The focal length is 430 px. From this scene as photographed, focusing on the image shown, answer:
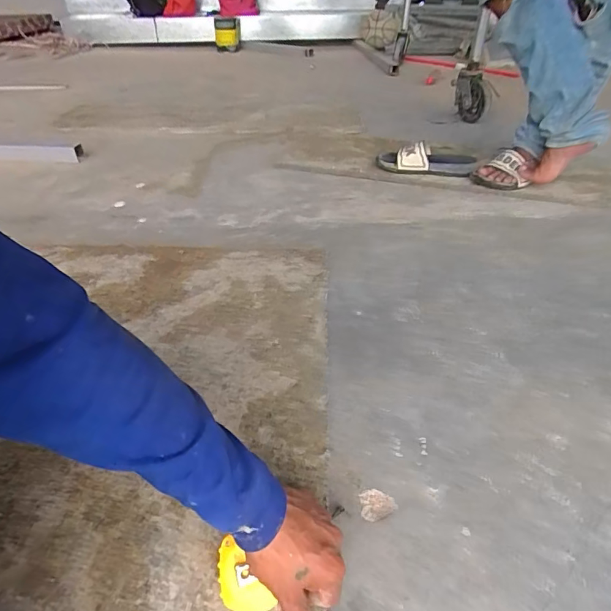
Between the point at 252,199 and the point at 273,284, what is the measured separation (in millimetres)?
434

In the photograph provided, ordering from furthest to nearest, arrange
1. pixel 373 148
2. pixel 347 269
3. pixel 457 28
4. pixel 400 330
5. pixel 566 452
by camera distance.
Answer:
pixel 457 28 > pixel 373 148 > pixel 347 269 > pixel 400 330 > pixel 566 452

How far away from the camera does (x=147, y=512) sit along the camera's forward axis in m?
0.48

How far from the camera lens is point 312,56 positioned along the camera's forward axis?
8.340 feet

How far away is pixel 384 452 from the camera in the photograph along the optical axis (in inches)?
21.92

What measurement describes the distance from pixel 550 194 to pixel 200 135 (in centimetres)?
116.0

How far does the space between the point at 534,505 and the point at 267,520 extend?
338 mm

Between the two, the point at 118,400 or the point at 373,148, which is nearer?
the point at 118,400

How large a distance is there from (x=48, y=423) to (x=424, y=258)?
77.7cm

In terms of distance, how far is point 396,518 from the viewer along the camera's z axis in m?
0.49

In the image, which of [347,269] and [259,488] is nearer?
[259,488]

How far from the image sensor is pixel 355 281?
2.818 feet

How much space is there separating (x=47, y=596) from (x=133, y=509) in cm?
10.4

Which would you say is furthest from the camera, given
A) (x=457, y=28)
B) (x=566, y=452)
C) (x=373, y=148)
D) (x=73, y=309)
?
(x=457, y=28)

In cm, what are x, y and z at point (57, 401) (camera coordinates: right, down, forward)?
(-16.5, 6.3, 28.3)

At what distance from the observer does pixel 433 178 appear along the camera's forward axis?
3.853 ft

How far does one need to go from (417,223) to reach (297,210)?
1.008ft

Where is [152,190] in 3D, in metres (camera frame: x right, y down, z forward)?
(-0.429, -0.322, 1.198)

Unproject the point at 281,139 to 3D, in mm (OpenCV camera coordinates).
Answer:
(-87, -597, 1537)

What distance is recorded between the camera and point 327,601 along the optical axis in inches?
15.22

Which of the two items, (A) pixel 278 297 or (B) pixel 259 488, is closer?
(B) pixel 259 488

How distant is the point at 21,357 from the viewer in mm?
267

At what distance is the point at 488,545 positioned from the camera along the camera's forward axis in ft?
1.53
